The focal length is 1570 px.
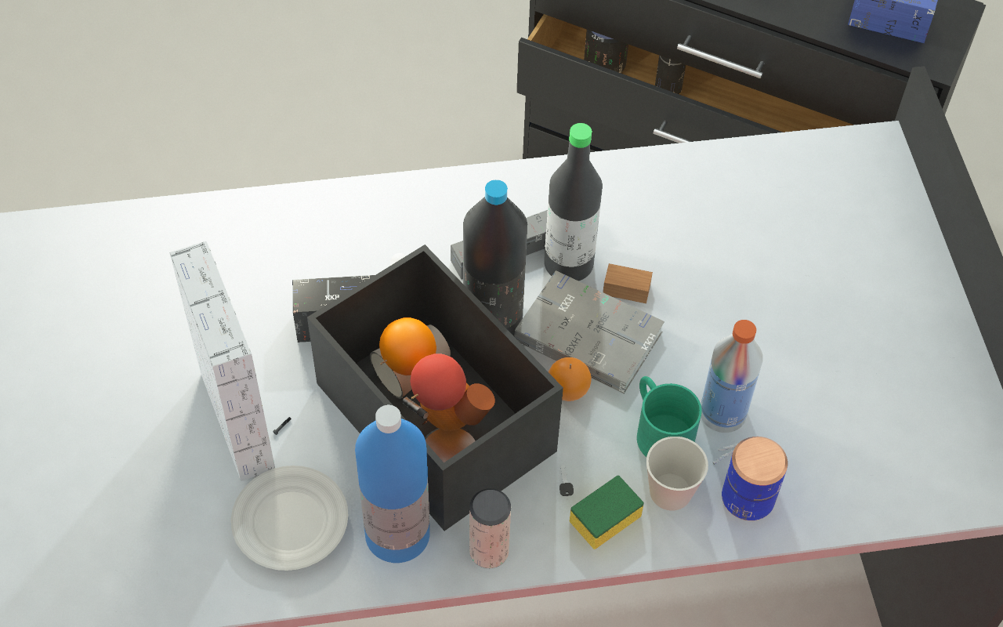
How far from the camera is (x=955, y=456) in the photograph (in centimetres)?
220.6

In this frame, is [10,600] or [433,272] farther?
[433,272]

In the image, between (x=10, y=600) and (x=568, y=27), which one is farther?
(x=568, y=27)

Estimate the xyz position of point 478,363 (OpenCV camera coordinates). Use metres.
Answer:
(-0.033, 0.071, 2.242)

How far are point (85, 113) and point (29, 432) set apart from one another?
1585mm

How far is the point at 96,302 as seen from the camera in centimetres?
232.8

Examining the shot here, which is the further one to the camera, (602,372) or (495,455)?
(602,372)

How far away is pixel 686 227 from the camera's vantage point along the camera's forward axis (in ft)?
7.968

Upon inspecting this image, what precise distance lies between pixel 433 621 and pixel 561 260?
0.916m

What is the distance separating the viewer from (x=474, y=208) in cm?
211.2

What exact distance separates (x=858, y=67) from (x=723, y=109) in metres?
0.381

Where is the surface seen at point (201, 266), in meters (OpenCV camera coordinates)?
(-0.384, -0.060, 2.004)

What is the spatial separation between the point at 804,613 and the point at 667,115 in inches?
38.16

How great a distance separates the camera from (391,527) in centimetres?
201.1

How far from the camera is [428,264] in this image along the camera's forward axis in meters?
2.196

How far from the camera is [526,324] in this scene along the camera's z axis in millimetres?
2286

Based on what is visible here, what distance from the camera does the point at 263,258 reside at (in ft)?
7.808
